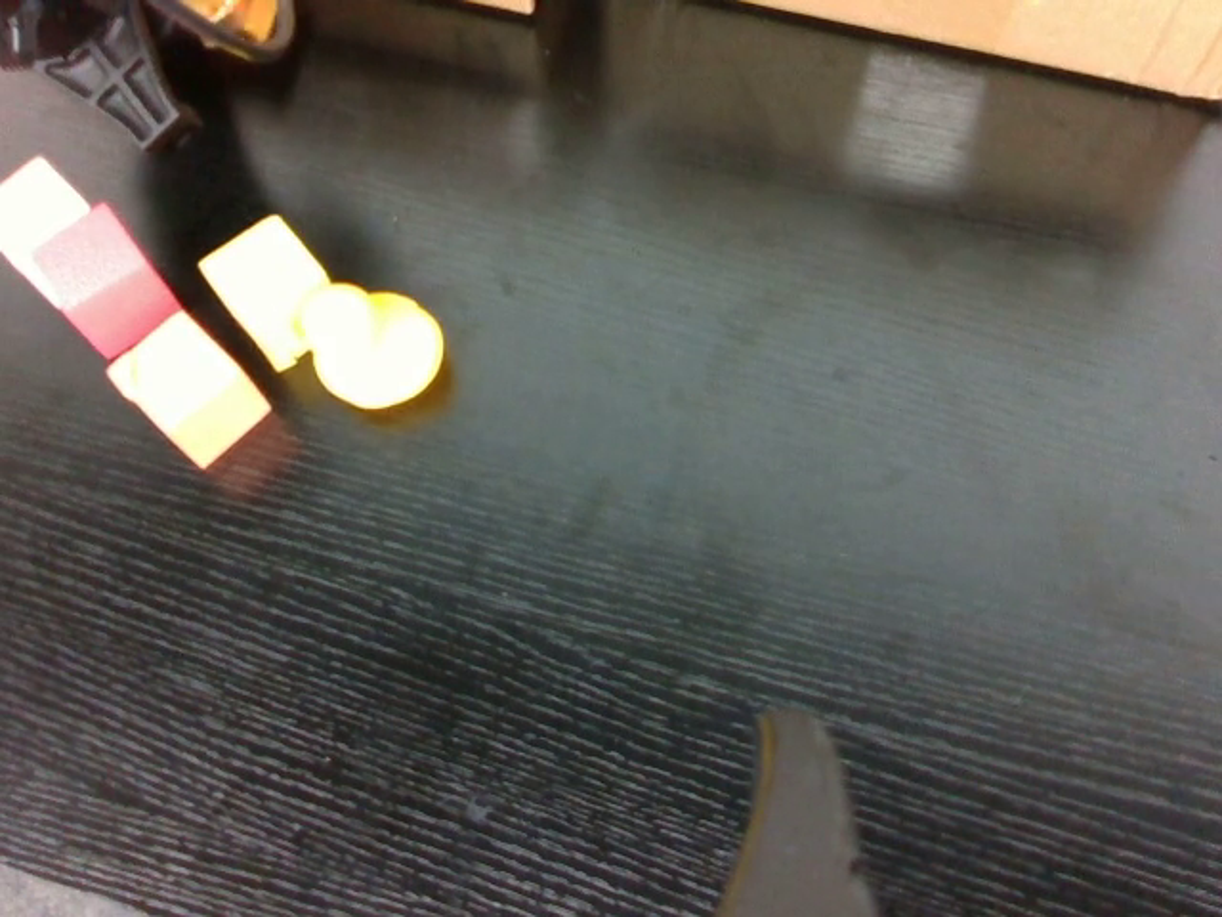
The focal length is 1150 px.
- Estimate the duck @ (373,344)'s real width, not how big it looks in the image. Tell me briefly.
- In reality, the duck @ (373,344) is 5.1cm wide.
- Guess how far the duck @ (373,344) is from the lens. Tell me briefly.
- In camera coordinates, the duck @ (373,344) has a depth of 43.8cm.
